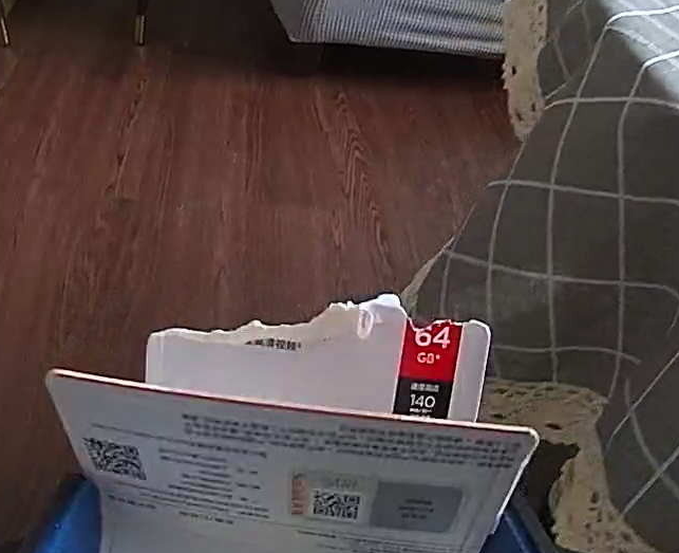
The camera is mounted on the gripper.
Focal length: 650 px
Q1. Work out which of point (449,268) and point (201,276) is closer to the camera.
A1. point (449,268)

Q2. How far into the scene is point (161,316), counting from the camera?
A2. 76.0 cm

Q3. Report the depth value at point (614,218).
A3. 24.9 cm

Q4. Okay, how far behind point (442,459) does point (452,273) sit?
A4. 23.1 cm

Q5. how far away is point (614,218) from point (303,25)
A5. 93.9 cm

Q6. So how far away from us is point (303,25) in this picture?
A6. 107.5 cm

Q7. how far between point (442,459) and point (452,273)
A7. 23.7 cm

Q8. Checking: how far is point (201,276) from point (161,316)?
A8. 8.3 cm

